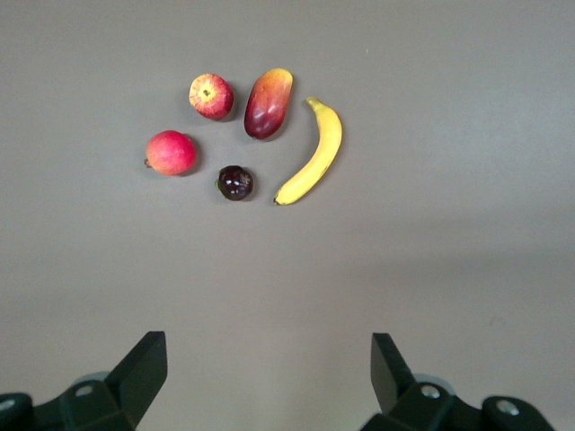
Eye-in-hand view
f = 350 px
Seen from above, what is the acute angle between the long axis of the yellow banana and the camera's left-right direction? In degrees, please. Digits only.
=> 72
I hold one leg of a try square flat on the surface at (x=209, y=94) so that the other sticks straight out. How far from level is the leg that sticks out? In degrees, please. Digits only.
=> 84
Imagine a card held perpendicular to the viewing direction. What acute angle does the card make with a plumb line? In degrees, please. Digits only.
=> 84
